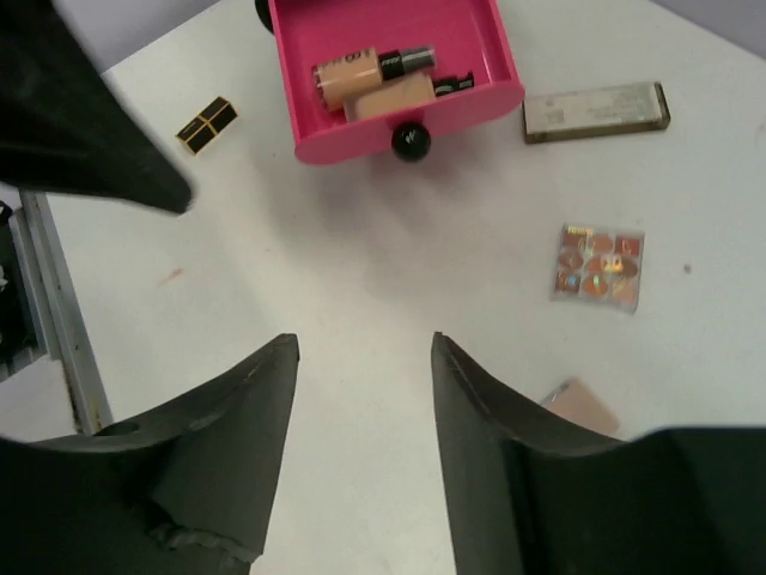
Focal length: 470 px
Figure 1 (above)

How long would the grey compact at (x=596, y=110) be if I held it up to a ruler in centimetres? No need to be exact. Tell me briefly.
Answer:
Probably 13 centimeters.
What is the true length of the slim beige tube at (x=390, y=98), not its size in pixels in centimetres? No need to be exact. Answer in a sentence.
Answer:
It comes to about 7 centimeters.
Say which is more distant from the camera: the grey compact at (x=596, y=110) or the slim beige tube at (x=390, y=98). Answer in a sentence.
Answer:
The grey compact sits farther back.
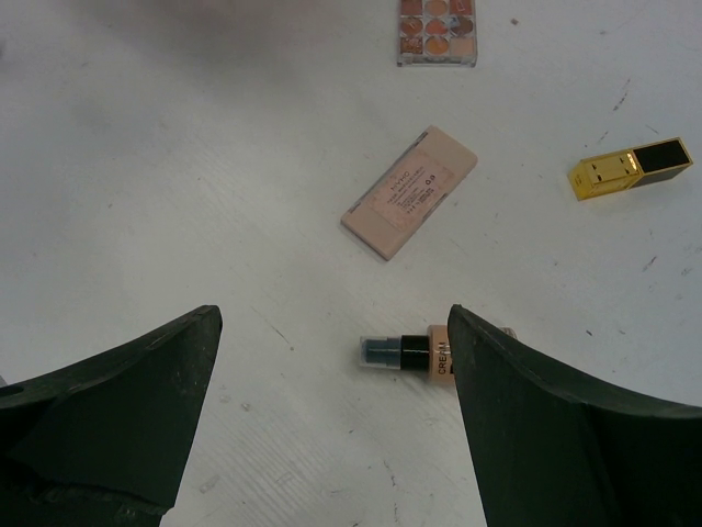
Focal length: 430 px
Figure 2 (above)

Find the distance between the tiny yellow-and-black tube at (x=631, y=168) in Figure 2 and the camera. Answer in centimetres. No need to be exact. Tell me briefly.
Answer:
Roughly 30 centimeters from the viewpoint.
